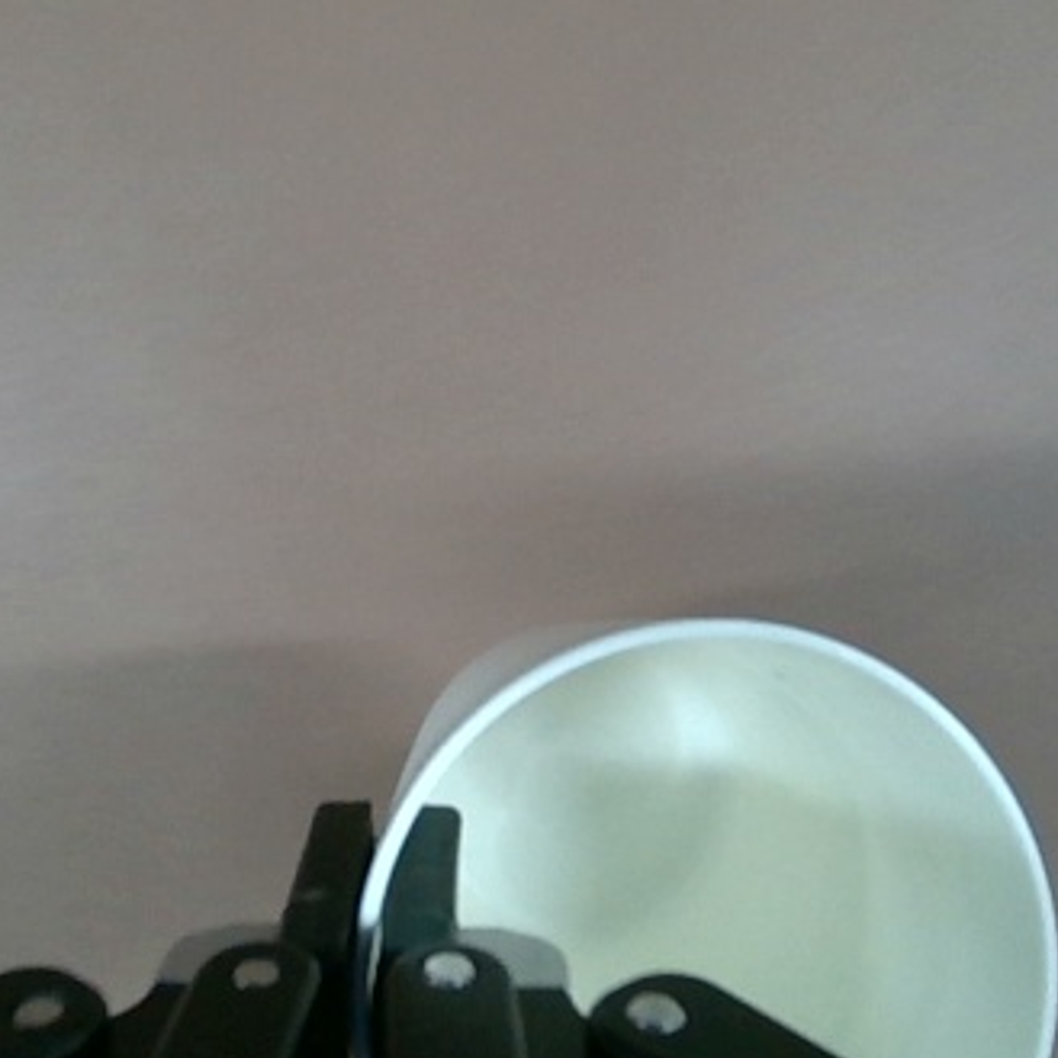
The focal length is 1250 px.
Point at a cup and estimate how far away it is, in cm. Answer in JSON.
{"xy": [741, 805], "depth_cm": 20.8}
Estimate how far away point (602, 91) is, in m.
0.300
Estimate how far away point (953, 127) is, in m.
0.306
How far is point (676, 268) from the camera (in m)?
0.300
